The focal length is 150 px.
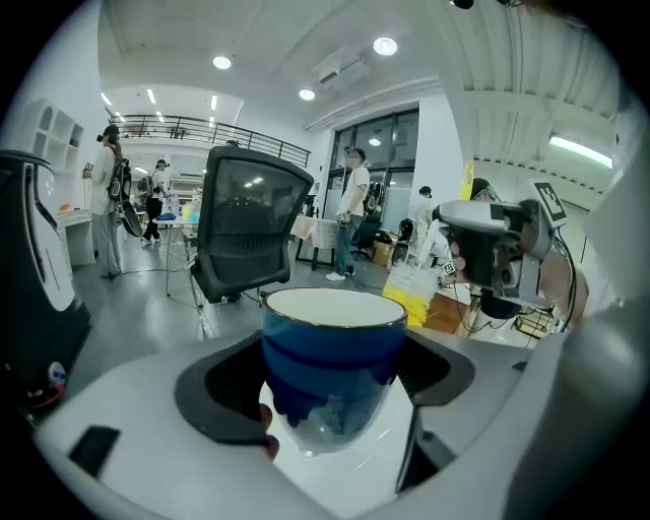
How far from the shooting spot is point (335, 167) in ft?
17.290

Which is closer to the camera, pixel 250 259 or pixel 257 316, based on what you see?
pixel 250 259

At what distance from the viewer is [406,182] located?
367.8cm

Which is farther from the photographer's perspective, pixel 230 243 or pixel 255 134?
pixel 255 134

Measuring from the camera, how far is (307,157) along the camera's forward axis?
5.715 metres

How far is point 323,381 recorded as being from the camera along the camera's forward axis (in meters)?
0.066

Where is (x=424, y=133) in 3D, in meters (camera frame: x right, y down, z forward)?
(2.417, -3.056, 2.819)

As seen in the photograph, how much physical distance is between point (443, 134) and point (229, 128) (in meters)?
6.108

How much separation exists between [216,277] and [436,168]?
13.920 feet

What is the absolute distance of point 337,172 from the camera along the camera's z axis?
508.6 cm

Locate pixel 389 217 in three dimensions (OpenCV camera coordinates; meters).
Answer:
(1.770, -1.083, 4.089)

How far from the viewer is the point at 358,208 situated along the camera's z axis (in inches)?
64.84

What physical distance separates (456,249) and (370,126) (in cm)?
605.1

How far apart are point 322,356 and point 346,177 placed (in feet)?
18.229

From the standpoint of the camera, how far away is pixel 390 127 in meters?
3.688

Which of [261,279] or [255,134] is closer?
[261,279]

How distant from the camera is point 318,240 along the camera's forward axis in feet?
6.608

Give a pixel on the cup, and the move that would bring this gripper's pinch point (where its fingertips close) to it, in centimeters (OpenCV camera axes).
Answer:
[335,349], offset (-0.4, -0.9, -4.5)
